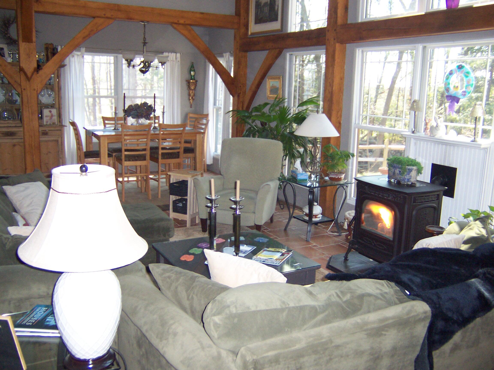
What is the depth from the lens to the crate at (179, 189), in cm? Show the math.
Edges: (169, 188), (187, 188)
Real span across the line of sight ≈ 21.5 cm
Apparent span = 187 - 169 = 18 px
Focal length ≈ 470 px
Distance from the camera = focal length · real span / apparent span = 470 · 21.5 / 18 = 561.4 cm
